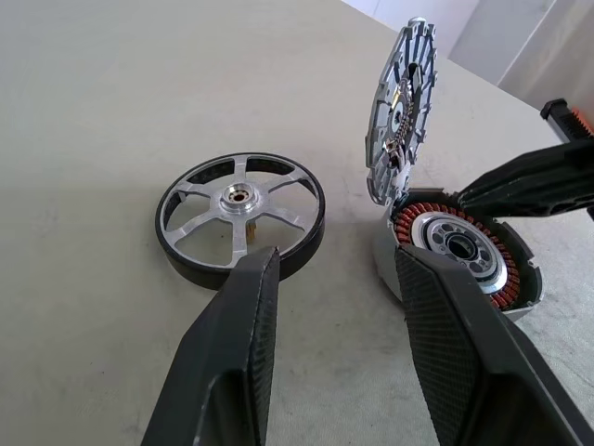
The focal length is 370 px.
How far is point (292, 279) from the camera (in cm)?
15.4
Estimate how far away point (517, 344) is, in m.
0.061
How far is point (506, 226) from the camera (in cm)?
17.8
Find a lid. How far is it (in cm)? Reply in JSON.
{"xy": [401, 107], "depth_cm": 14.6}
